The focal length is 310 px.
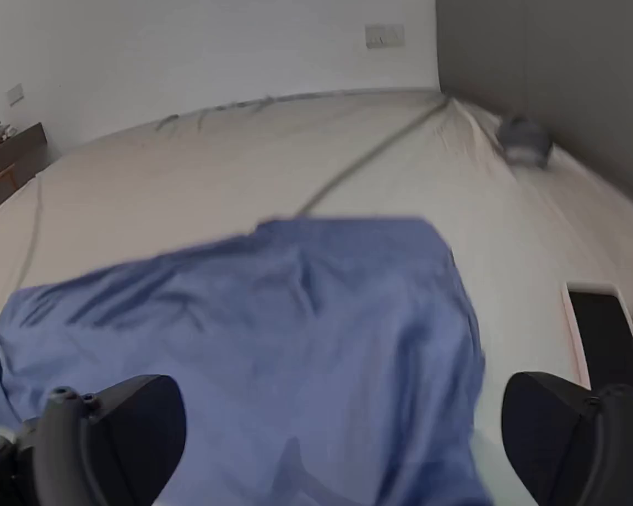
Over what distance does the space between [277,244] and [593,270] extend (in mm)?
393

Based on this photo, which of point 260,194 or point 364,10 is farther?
point 364,10

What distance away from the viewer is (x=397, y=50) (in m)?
1.196

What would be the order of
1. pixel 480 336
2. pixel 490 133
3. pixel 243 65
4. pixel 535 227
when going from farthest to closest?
pixel 243 65 > pixel 490 133 > pixel 535 227 > pixel 480 336

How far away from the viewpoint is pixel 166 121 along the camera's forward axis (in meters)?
1.289

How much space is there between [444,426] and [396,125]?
30.19 inches

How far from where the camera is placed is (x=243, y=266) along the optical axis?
349mm

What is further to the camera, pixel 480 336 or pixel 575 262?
pixel 575 262

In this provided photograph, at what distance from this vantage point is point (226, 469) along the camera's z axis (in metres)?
0.172

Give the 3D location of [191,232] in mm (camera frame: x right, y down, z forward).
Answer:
(-195, -30, 462)

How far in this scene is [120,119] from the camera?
1362mm

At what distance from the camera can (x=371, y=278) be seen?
0.942 ft

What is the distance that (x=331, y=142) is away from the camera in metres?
0.711

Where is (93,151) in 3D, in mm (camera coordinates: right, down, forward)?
(-1027, -436, 1144)

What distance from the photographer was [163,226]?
0.490 metres

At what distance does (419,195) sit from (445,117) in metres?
0.515

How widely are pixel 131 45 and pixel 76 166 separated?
2.200ft

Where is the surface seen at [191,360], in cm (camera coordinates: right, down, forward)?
(-10.9, 9.4, 25.0)

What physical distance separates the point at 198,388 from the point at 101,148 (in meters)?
1.401

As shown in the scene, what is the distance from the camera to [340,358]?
226 millimetres

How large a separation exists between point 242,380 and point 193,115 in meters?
1.389

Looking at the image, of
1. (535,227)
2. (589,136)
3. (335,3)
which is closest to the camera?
(535,227)
